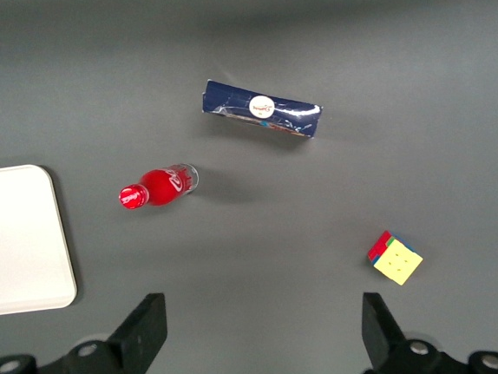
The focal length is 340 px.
My fingers vs the bottle @ [159, 187]: how far apart, left to right? Answer: left 15.6 cm
the depth at the bottle @ [159, 187]? Answer: 44.7 cm
Up or down, going by the wrist camera, to point the end effector at the bottle @ [159, 187]? Answer: up
Ignoring left-right and up-down, how far ahead of the fingers along the approach axis is the small multicoloured cube @ [392, 257]? Answer: 36.1 cm
In the photo, does the small multicoloured cube @ [392, 257] appear to the left of the hand? Answer: no
